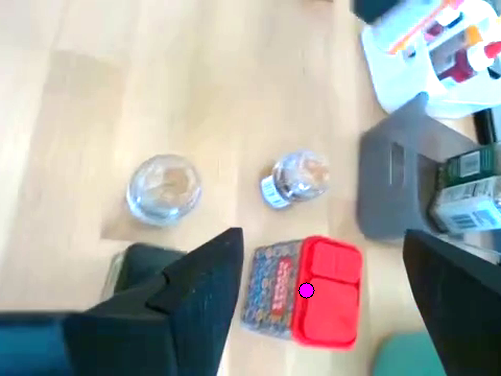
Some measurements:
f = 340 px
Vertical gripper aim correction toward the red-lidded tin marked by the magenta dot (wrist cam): down
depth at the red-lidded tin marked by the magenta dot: 20 cm
